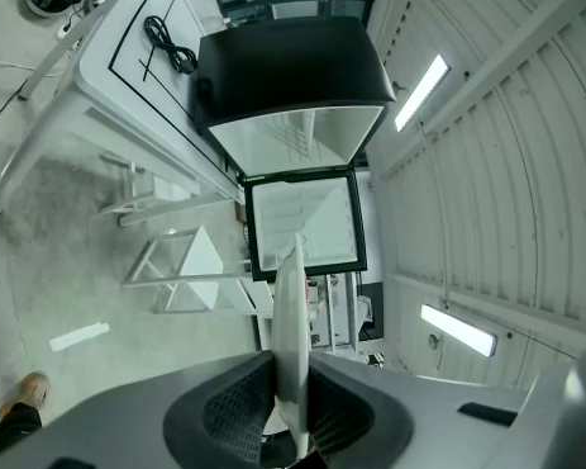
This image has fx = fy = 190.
1. Report the depth value at point <336, 268>. (in cm) Return JSON.
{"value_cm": 74}
2. How far from the camera would you say point <367, 314> is (cm)? Return JSON.
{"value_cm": 358}
3. Estimate the camera's range to point <401, 337>. (in cm) Return JSON.
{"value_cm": 324}
4. Tell me the distance between the camera and point <414, 174>. (in cm) Return JSON.
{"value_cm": 275}
5. Which one is closer up, point <439, 332> or point <167, 304>? Return JSON.
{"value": "point <167, 304>"}
6. Please tell me the depth of point <355, 110> as seen from the camera. (in cm) Return JSON.
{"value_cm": 55}
